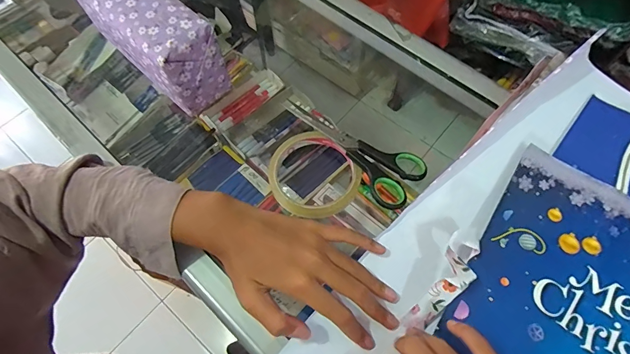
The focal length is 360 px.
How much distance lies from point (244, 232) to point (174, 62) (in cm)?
16.8

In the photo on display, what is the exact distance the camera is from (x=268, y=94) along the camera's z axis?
0.665 m

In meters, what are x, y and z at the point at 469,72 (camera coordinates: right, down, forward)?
(0.178, -0.120, 0.419)

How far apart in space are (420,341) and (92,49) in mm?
697

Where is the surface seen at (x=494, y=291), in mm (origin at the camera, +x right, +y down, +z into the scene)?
(147, 94, 296)

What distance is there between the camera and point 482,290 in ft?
0.975

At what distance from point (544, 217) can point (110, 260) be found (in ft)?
3.030

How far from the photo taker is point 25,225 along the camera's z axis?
30.1 centimetres

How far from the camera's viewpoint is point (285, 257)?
0.899ft

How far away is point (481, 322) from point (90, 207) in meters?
0.332

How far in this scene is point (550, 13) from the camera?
0.940 metres

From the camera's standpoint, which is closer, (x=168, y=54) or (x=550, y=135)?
(x=168, y=54)

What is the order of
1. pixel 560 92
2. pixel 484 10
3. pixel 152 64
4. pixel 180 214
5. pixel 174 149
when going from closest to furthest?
pixel 180 214, pixel 152 64, pixel 560 92, pixel 174 149, pixel 484 10

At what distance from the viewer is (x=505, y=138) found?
36.1 centimetres

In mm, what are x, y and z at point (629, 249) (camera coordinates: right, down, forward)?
(270, 63, 312)

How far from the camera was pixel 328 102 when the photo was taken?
67.24 inches

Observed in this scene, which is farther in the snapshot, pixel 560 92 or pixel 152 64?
pixel 560 92

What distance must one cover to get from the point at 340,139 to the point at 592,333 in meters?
0.262

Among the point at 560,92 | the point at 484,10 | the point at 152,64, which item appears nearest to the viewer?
the point at 152,64

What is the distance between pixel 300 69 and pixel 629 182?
151.8 cm

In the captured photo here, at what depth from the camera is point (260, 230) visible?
292mm

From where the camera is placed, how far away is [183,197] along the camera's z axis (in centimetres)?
30.2
